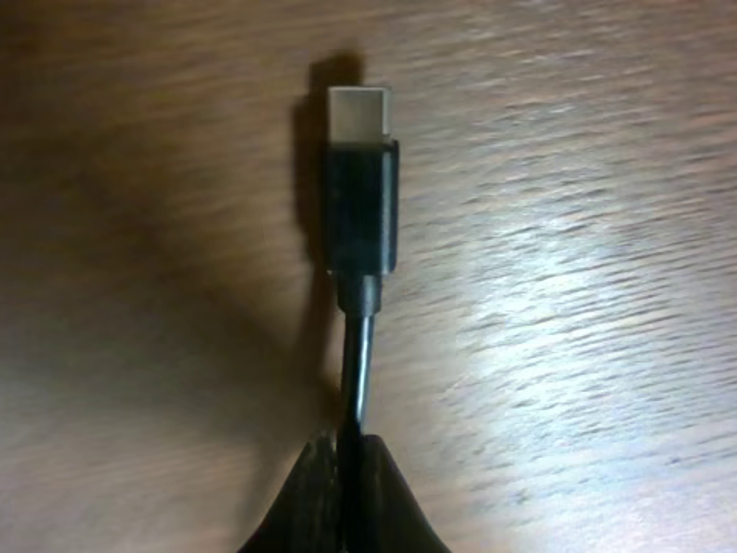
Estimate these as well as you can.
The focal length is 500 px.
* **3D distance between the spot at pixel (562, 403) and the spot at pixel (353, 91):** 8.2cm
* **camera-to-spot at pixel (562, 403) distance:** 11.0cm
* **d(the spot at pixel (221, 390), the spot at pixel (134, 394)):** 1.5cm
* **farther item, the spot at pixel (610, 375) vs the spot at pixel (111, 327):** the spot at pixel (610, 375)
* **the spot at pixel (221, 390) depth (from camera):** 8.9cm
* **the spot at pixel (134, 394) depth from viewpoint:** 8.5cm
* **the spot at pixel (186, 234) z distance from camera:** 7.2cm
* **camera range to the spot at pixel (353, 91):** 6.4cm
